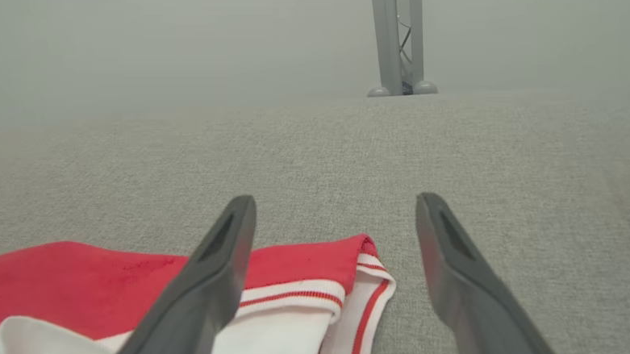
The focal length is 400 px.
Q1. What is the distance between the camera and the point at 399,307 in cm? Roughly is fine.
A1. 18

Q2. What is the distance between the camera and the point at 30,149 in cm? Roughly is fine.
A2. 41

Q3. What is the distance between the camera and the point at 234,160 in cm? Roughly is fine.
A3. 30

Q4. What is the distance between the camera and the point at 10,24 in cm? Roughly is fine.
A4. 72

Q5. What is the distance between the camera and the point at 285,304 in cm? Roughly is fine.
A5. 16

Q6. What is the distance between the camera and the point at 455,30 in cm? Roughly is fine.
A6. 58

